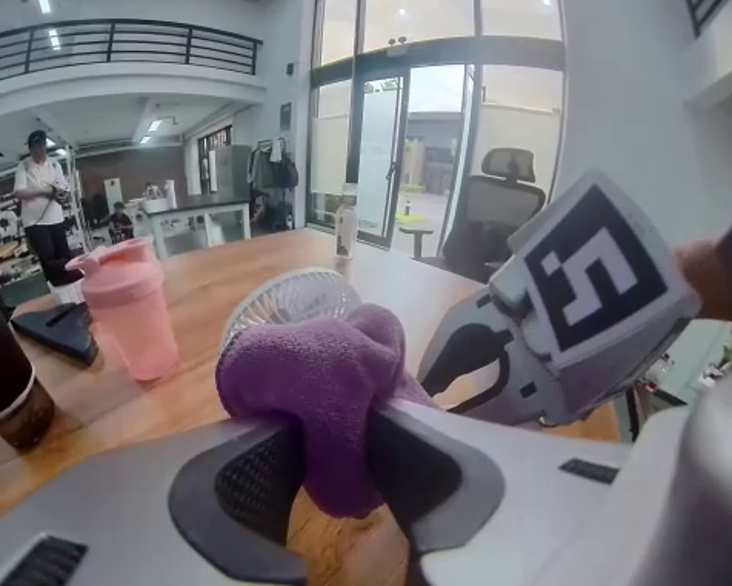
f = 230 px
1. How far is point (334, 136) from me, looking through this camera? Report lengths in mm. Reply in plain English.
Point (334, 136) appears at a camera distance of 3164 mm.
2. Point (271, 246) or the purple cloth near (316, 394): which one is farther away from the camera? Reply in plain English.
Comparing the purple cloth near (316, 394) and point (271, 246), the more distant object is point (271, 246).
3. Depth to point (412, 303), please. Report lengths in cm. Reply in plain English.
Point (412, 303) sits 47.8 cm from the camera.
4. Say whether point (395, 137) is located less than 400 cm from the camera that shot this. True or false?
True.
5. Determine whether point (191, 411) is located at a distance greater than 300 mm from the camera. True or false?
False.
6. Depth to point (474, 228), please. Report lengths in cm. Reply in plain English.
From the lens, point (474, 228) is about 133.4 cm away.
